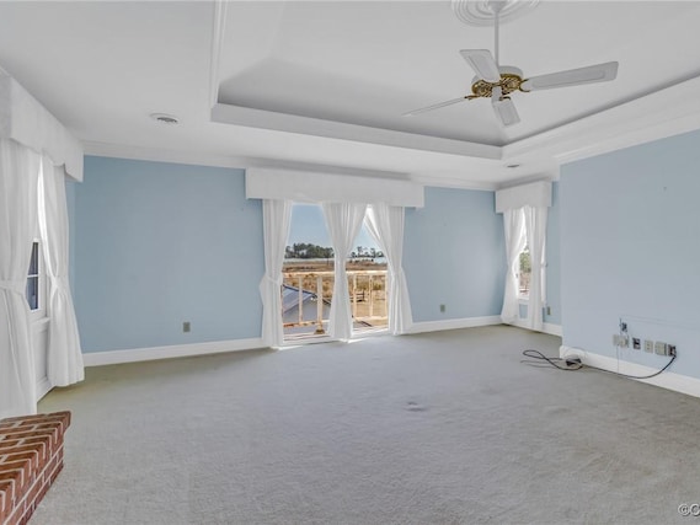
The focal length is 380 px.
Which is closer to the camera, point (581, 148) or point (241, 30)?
point (241, 30)

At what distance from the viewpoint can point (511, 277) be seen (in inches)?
236

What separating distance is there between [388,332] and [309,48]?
3.76m

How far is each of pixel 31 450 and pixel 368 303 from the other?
4.72m

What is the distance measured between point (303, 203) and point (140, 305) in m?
2.21

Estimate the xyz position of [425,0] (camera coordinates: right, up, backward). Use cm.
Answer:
(46, 158, -230)

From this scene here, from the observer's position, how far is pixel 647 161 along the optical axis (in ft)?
11.1

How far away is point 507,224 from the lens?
19.8 ft

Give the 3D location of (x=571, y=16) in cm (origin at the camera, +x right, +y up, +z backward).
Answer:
(145, 161, -245)

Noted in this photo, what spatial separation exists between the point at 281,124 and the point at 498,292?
440 centimetres

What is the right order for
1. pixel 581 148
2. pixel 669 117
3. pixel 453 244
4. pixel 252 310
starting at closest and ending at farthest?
pixel 669 117, pixel 581 148, pixel 252 310, pixel 453 244

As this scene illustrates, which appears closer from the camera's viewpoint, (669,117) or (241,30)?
(241,30)

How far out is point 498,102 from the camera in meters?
2.45

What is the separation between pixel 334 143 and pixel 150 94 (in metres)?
1.73

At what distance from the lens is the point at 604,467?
6.75ft

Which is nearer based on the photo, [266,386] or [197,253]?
[266,386]

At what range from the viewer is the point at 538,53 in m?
2.85

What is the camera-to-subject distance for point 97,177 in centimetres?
412

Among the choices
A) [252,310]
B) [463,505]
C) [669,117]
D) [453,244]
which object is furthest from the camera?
[453,244]

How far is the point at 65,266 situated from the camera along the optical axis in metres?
3.50

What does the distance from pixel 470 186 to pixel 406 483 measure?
16.2 ft

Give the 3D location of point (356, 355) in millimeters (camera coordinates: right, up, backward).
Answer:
(75, -1075, -4402)

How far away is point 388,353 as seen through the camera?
14.7 feet
